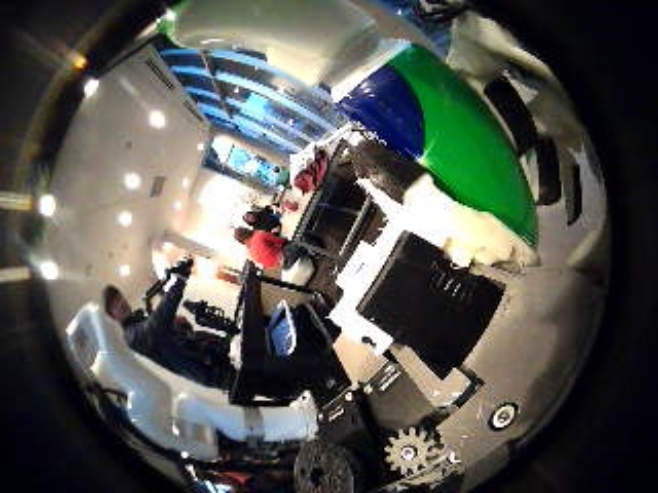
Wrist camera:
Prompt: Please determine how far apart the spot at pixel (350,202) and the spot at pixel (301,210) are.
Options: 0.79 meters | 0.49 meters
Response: 0.79 meters

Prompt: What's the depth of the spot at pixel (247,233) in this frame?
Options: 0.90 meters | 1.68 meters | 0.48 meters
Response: 1.68 meters

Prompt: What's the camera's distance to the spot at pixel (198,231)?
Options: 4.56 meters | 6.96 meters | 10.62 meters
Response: 4.56 meters

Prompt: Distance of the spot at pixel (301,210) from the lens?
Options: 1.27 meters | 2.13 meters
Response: 1.27 meters

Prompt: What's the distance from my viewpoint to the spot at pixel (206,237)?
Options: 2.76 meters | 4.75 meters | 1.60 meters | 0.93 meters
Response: 4.75 meters

